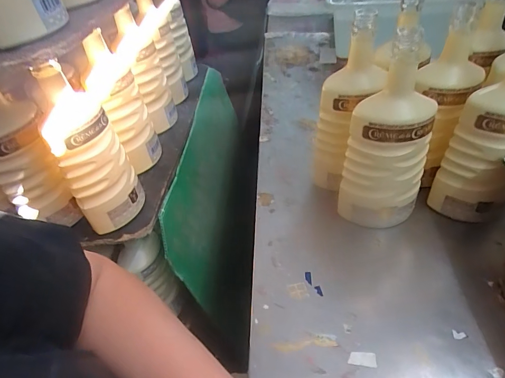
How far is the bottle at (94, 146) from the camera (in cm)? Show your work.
Endpoints: (43, 63), (125, 225)
Physical span ~ 23.6 cm
Span in pixels = sqrt((125 - 43)**2 + (225 - 63)**2) = 182 px
Focal length ~ 360 px
Distance = focal length * physical span / span in pixels = 360 * 23.6 / 182 = 46.7 cm
